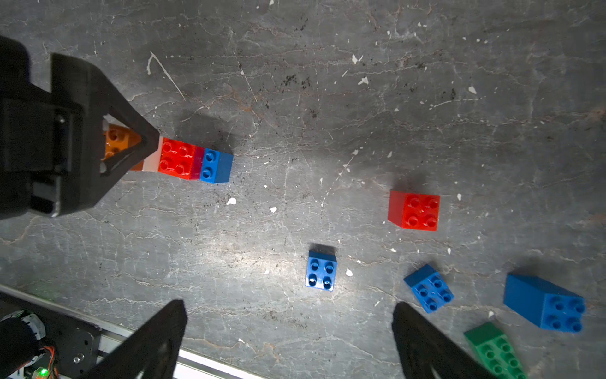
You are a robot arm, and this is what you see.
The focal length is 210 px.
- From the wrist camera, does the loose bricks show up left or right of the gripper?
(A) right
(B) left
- A
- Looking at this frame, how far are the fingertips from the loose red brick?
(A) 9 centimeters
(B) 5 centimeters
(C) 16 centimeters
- C
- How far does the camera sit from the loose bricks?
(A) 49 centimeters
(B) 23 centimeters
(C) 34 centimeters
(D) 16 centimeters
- B
